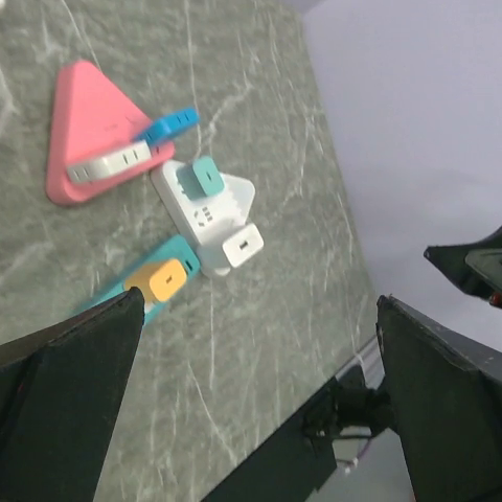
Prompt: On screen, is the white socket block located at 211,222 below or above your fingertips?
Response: above

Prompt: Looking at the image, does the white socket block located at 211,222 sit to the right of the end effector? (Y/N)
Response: N

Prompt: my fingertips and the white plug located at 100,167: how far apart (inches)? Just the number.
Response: 9.8

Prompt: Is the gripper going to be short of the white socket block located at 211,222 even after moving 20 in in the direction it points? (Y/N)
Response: N

